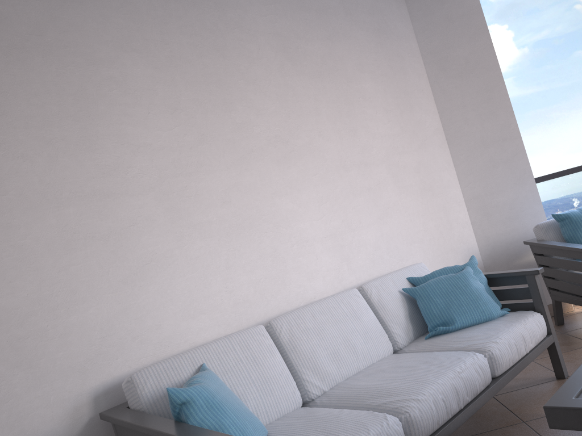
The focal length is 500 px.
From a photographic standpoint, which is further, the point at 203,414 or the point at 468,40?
the point at 468,40

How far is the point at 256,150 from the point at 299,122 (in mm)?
411

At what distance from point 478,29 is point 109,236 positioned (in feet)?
11.5

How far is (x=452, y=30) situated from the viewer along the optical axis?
164 inches

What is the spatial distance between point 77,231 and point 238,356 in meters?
0.81

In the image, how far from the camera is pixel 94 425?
1855 millimetres

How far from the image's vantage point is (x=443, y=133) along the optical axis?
410cm

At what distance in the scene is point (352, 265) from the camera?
118 inches

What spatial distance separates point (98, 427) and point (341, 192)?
1841 millimetres

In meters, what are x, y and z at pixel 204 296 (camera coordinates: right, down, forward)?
(-0.39, 0.35, 2.29)

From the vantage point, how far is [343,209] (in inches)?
121

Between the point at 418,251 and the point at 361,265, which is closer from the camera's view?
the point at 361,265

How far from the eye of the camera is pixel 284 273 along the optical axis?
104 inches

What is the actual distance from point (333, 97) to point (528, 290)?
5.36ft

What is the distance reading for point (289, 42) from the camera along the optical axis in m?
3.08

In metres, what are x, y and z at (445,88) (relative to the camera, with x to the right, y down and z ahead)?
(1.26, -1.06, 4.13)

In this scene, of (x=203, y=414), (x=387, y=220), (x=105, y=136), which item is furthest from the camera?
(x=387, y=220)

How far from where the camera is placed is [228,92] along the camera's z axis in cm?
266

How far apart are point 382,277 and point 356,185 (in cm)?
65

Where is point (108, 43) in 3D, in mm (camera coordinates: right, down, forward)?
(-819, -783, 2259)

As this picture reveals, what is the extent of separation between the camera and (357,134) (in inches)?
131

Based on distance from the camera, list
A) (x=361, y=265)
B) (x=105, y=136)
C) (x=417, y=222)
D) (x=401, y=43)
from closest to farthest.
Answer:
(x=105, y=136), (x=361, y=265), (x=417, y=222), (x=401, y=43)
